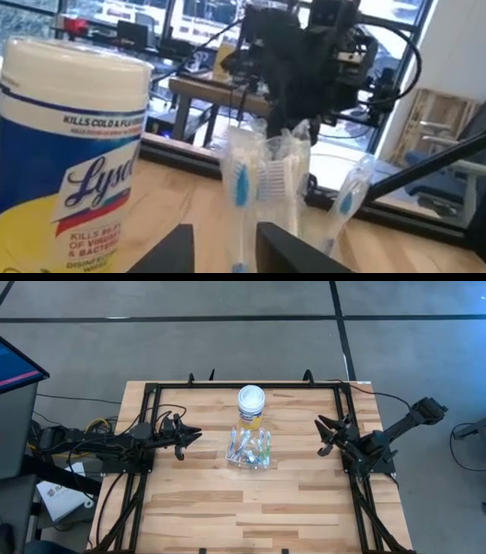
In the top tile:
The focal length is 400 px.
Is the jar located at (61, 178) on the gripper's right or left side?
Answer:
Hmm, left.
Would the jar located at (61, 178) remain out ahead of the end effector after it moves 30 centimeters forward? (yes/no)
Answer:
No
